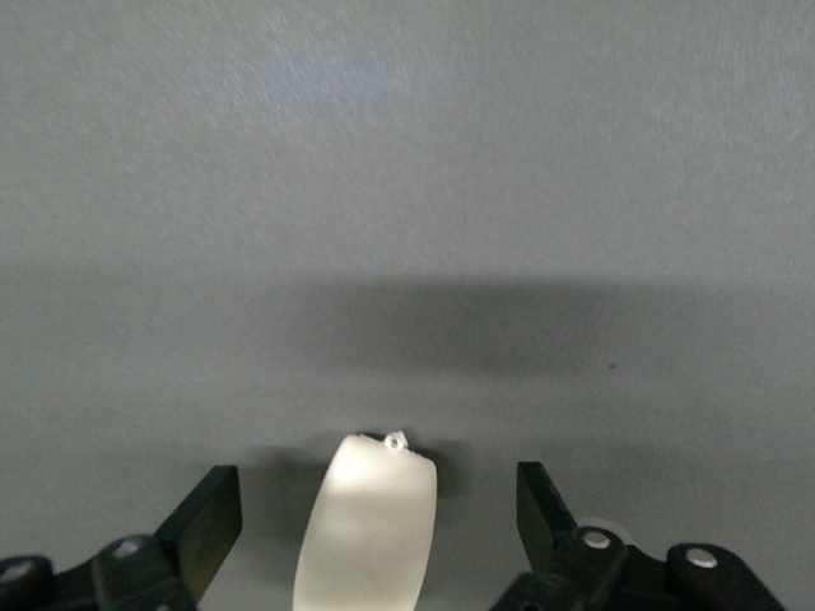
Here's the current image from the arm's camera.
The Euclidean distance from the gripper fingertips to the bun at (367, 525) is 0.9 in.
